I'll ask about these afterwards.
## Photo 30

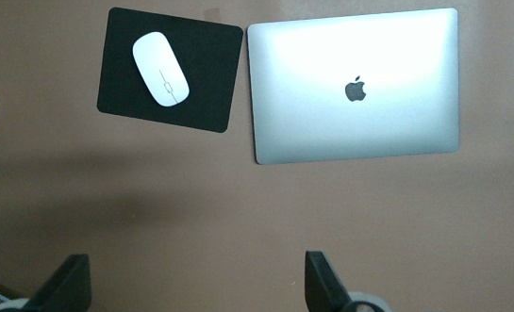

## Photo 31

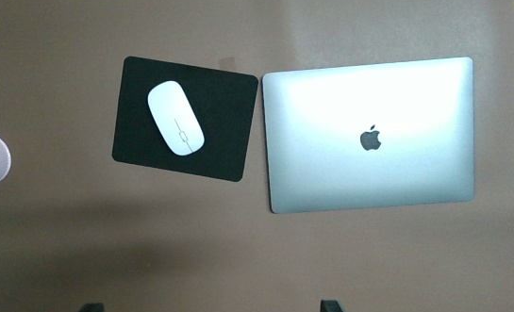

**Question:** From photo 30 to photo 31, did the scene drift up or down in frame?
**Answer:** down

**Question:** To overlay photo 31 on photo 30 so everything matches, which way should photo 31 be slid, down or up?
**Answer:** up

